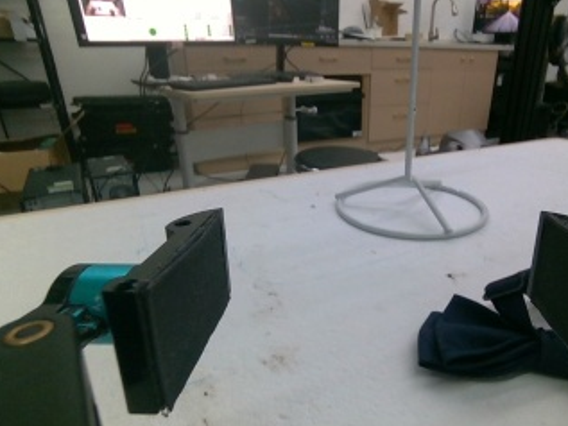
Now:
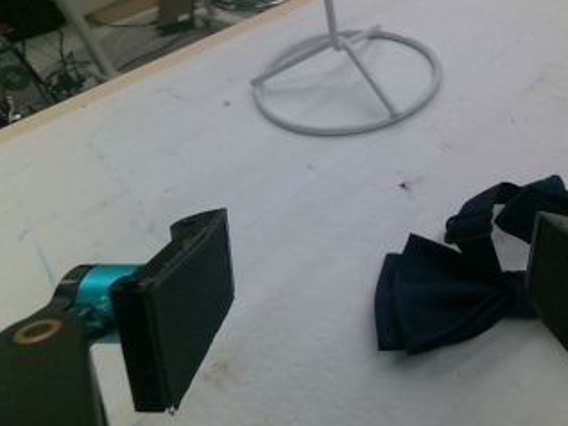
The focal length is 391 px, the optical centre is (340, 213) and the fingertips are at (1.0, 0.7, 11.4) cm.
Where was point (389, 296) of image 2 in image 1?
[431, 331]
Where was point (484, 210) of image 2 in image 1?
[518, 279]
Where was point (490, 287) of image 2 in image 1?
[520, 334]
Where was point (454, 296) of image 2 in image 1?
[488, 337]
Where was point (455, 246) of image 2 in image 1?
[491, 304]
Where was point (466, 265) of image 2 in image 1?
[502, 321]
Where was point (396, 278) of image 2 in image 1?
[438, 322]
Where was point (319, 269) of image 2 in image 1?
[372, 313]
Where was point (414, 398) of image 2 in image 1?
[445, 412]
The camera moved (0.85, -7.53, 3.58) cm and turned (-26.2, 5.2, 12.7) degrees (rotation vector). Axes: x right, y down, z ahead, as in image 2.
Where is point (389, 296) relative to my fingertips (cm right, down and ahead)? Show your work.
Match in image 1: (431, 331)
Lens distortion: small
Corrected for the turn = (431, 331) rotated by (26.2, -5.2, -12.7) degrees = (396, 131)
Disparity in y = 131 - 296 = -165 px
Pixels from centre = 131 - 213 = -82 px
Depth = (focal length * move down - pixels from centre * move ahead) / disparity = (391 * (-7.53) - (-82) * 3.58) / (-165) = (-2944.23 - (-293.56)) / (-165) = -2650.67 / (-165) = 16.1 cm
Right of the camera = (x - centre x) * depth / focal length = (389 - 340) * 16.1 / 391 = 2.0 cm
Down from the camera = (y - centre y) * depth / focal length = (296 - 213) * 16.1 / 391 = 3.4 cm
From the fingertips = (right, down, depth) - fingertips = (2.0, 3.4, 16.1) - (1.0, 0.7, 11.4) = (1.0, 2.7, 4.7) cm
Between the fingers? no
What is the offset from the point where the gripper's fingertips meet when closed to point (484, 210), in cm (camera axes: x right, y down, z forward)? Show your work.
Match in image 1: (518, 279)
Lens distortion: small
Corrected for the turn = (518, 279) rotated by (26.2, -5.2, -12.7) degrees = (474, 60)
Disparity in y = 60 - 210 = -150 px
Pixels from centre = 60 - 213 = -153 px
Depth = (focal length * move down - pixels from centre * move ahead) / disparity = (391 * (-7.53) - (-153) * 3.58) / (-150) = (-2944.23 - (-547.74)) / (-150) = -2396.49 / (-150) = 16.0 cm
Right of the camera = (x - centre x) * depth / focal length = (484 - 340) * 16.0 / 391 = 5.9 cm
Down from the camera = (y - centre y) * depth / focal length = (210 - 213) * 16.0 / 391 = -0.1 cm
From the fingertips = (right, down, depth) - fingertips = (5.9, -0.1, 16.0) - (1.0, 0.7, 11.4) = (4.9, -0.8, 4.6) cm
Between the fingers? no
